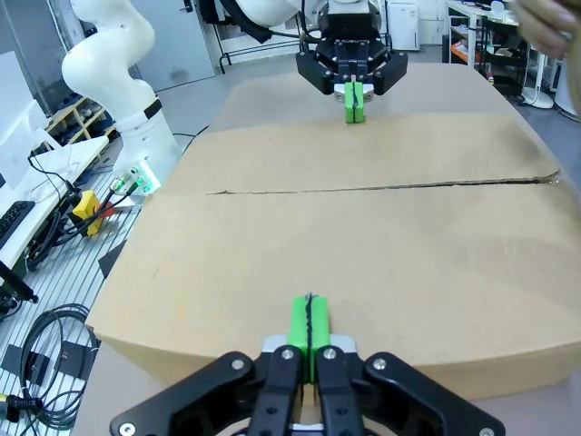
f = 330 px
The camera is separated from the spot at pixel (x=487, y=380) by 15.8 cm.
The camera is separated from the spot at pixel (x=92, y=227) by 65.8 cm.
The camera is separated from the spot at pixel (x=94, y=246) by 64.1 cm.
